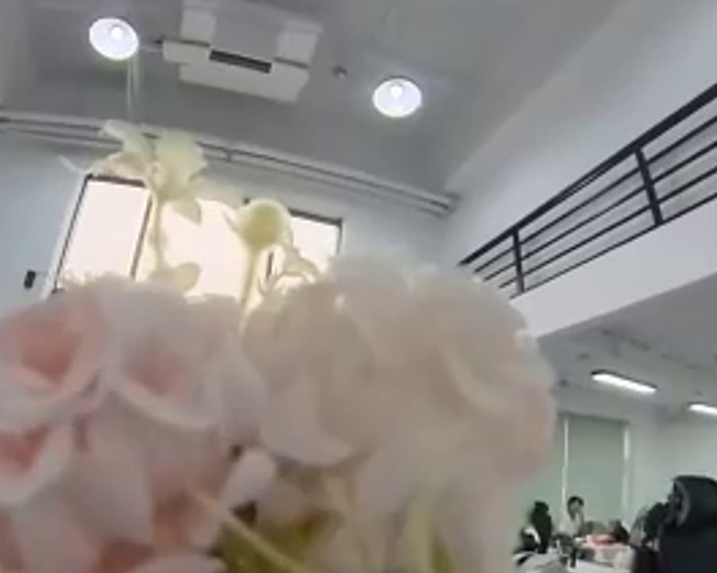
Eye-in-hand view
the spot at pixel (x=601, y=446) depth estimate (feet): 20.1
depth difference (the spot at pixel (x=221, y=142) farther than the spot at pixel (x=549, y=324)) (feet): 5.2
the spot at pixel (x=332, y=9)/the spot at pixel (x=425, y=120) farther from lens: spot at pixel (x=425, y=120)
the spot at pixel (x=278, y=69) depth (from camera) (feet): 15.2
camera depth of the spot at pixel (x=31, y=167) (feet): 14.7
